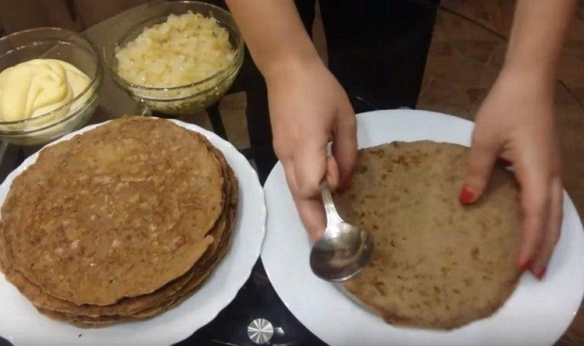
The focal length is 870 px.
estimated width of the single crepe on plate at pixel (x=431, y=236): 17.7 centimetres
